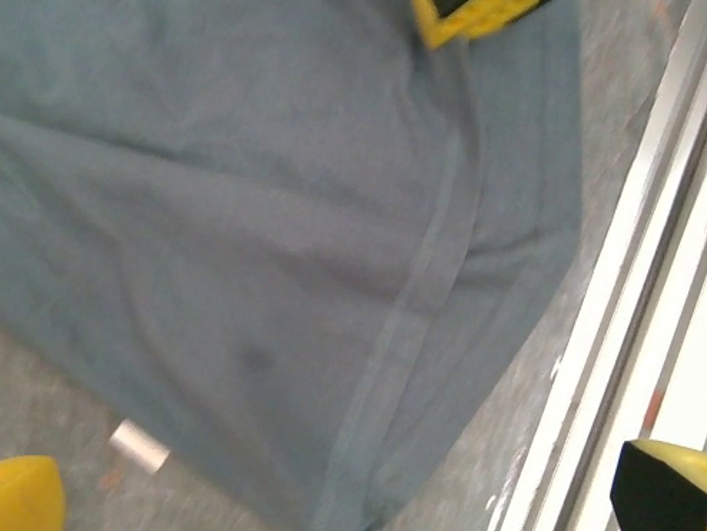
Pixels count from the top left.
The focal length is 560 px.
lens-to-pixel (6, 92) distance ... 0.327 m
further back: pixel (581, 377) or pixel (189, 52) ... pixel (189, 52)
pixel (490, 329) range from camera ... 0.291 m
